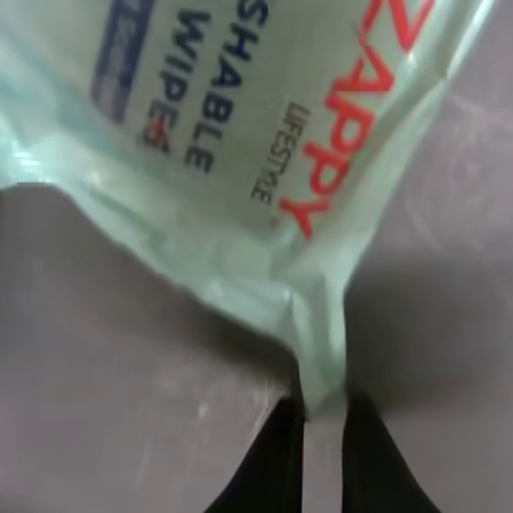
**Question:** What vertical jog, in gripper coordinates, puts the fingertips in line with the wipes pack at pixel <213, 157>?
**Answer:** 5.3 cm up

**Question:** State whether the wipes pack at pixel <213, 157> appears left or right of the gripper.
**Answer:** left

